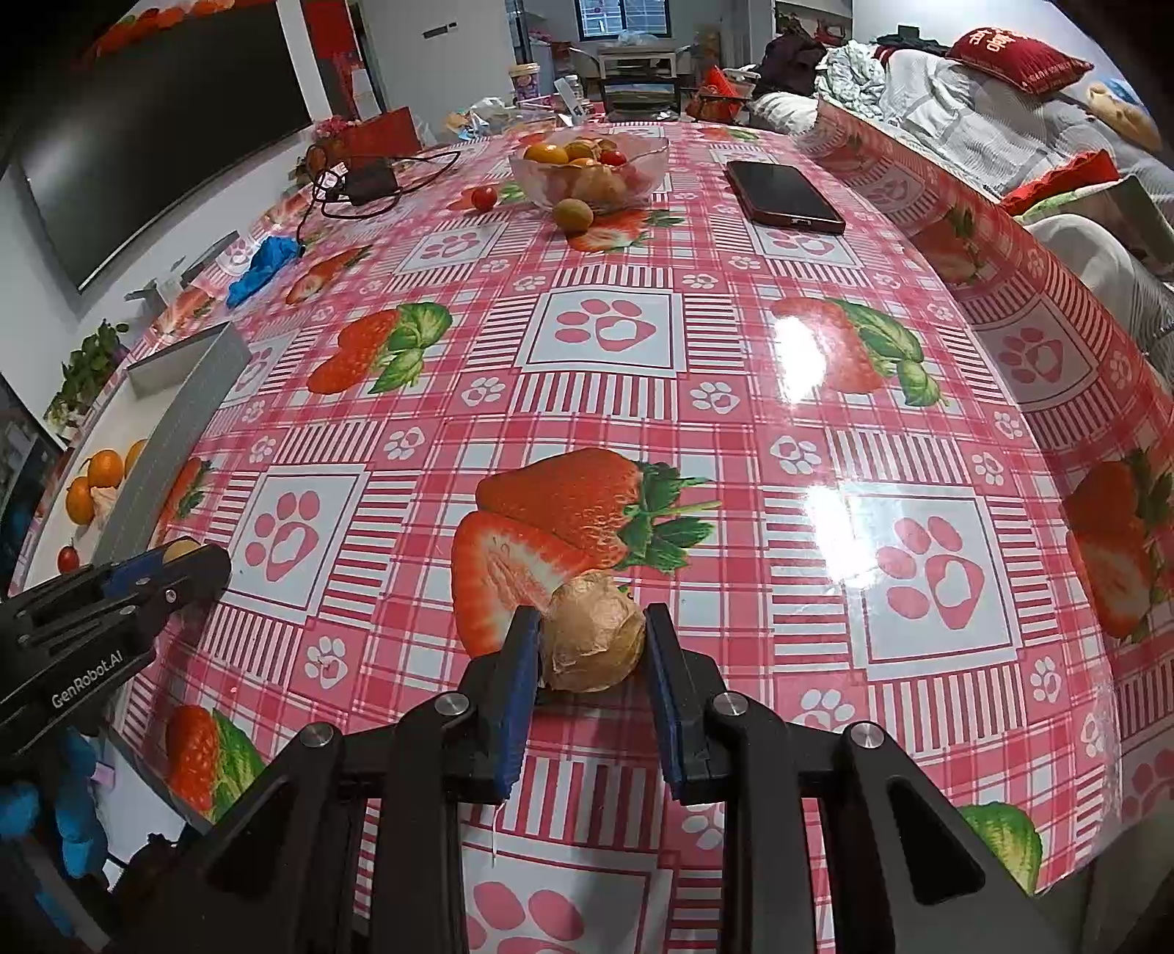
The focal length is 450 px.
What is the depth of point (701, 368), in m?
0.184
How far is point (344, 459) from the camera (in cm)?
17.8
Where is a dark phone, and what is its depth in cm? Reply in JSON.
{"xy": [776, 194], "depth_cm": 28.2}
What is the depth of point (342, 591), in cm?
14.2
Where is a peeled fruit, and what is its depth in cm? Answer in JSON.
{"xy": [593, 627], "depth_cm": 9.9}
